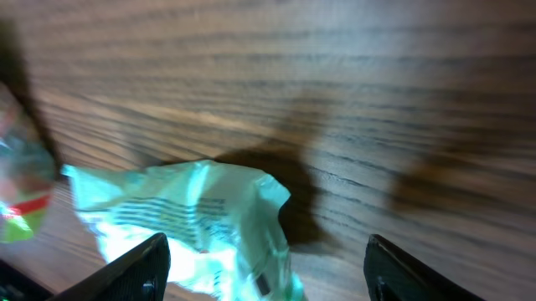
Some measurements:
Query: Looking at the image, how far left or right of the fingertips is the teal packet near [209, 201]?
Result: The TCP must translate sideways to align with the teal packet near [209, 201], by 0.9 in left.
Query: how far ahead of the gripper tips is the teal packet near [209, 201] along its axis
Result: To be level with the teal packet near [209, 201], the gripper must still advance 0.7 in.
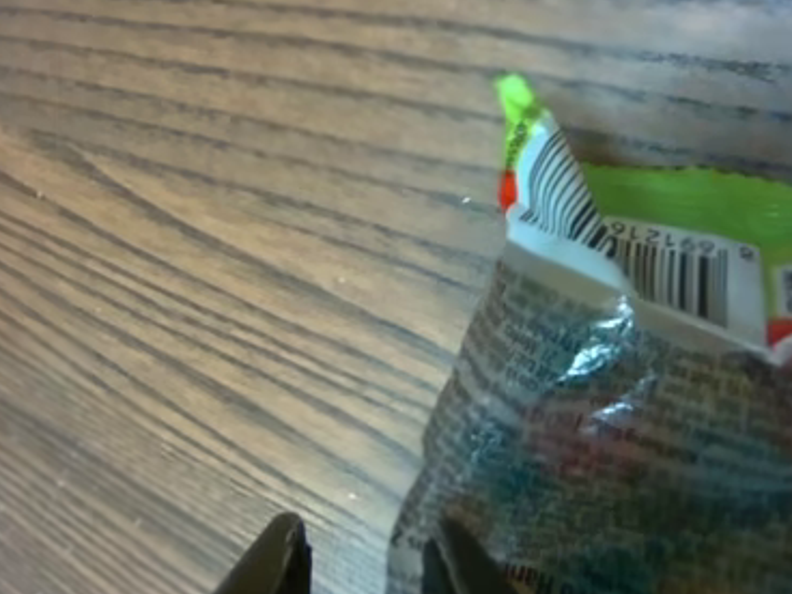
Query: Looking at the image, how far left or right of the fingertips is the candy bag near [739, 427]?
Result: The TCP must translate sideways to align with the candy bag near [739, 427], by 2.2 in right.
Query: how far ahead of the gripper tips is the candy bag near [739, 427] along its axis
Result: To be level with the candy bag near [739, 427], the gripper must still advance 0.6 in.
